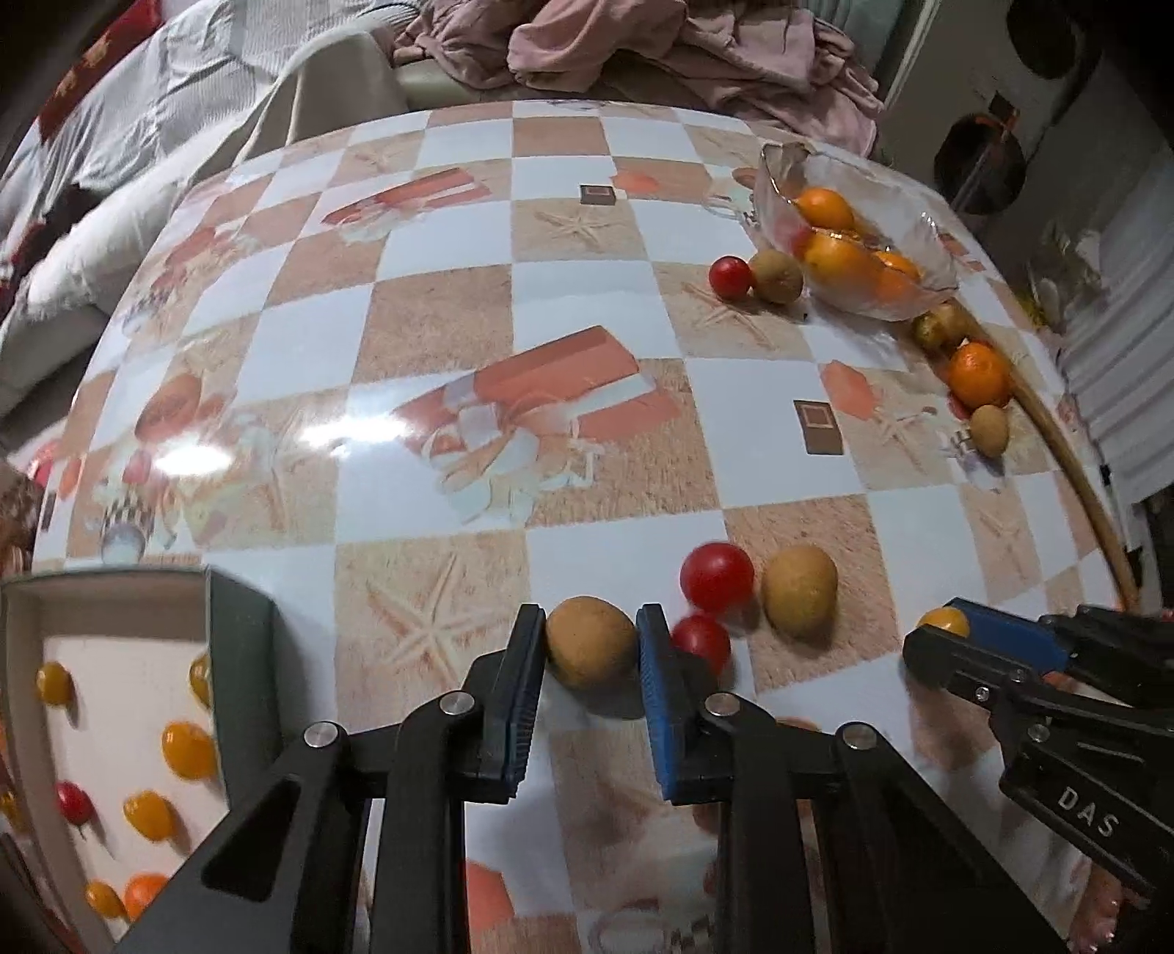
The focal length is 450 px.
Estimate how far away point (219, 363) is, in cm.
15.7
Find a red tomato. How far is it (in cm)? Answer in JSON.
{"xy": [719, 571], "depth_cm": 12.1}
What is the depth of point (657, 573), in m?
0.140
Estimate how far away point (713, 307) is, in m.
0.186
